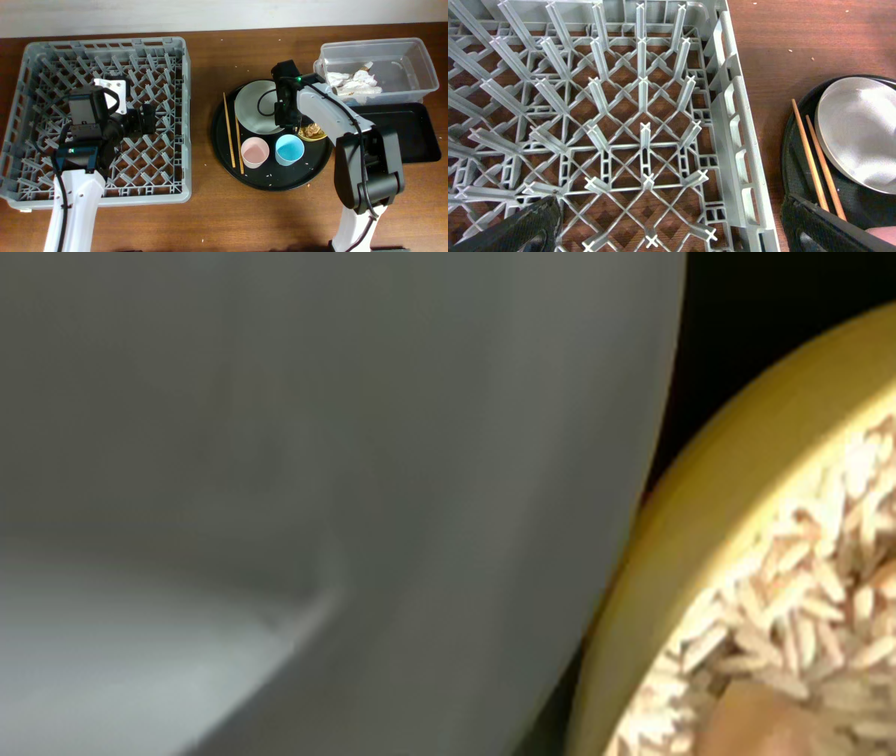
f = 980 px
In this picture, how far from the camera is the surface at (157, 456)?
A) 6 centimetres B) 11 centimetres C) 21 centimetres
B) 11 centimetres
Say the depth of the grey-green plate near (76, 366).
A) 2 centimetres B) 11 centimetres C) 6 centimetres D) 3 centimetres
B) 11 centimetres
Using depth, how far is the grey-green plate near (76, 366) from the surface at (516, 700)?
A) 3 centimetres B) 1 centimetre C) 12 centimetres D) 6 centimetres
D) 6 centimetres
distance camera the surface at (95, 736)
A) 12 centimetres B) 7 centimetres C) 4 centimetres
A) 12 centimetres
